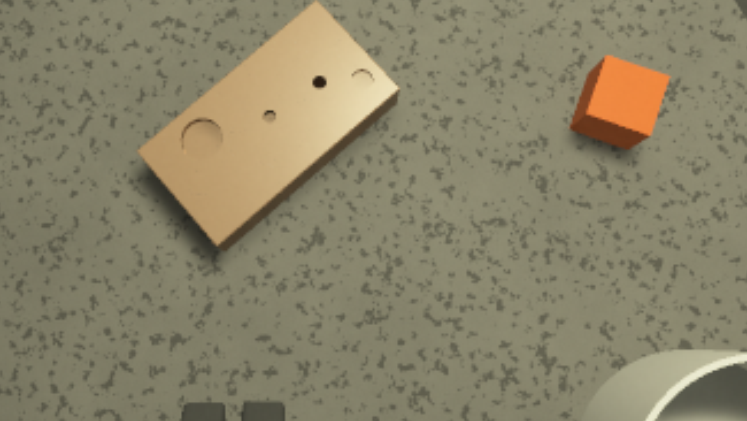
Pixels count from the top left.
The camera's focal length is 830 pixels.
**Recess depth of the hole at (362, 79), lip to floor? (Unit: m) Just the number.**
0.003

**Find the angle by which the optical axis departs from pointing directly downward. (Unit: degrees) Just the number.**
9

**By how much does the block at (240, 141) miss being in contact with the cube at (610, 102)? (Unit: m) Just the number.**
0.080

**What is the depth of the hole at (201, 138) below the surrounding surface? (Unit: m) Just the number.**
0.005

